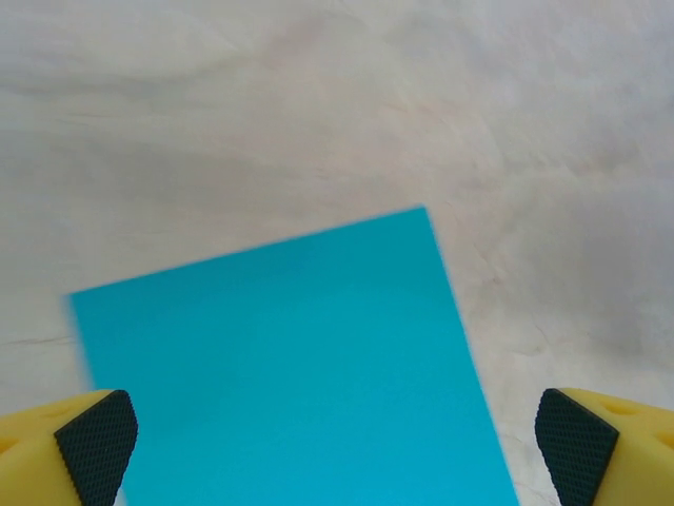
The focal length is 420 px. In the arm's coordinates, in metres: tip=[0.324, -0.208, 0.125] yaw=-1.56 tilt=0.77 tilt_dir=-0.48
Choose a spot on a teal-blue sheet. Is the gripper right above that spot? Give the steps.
Teal-blue sheet: pixel (285, 359)
Spot straight below the gripper: (234, 375)
Error right in the picture ≈ 0.024 m
Error up in the picture ≈ 0.007 m
Picture right, in the arm's axes = (cos(yaw), sin(yaw)) = (cos(-1.56), sin(-1.56)) = (0.011, -1.000)
Picture up, in the arm's axes = (-sin(yaw), cos(yaw)) = (1.000, 0.011)
Move = error right × picture right + error up × picture up = 0.024 × (0.011, -1.000) + 0.007 × (1.000, 0.011) = (0.007, -0.024) m
Target = tip + move = (0.324, -0.208) + (0.007, -0.024) = (0.331, -0.232) m
Distance to move = √(0.007² + (-0.024)²) = 0.025 m
Lined up (within 0.02 m)? 0.025 ≥ 0.02, so no
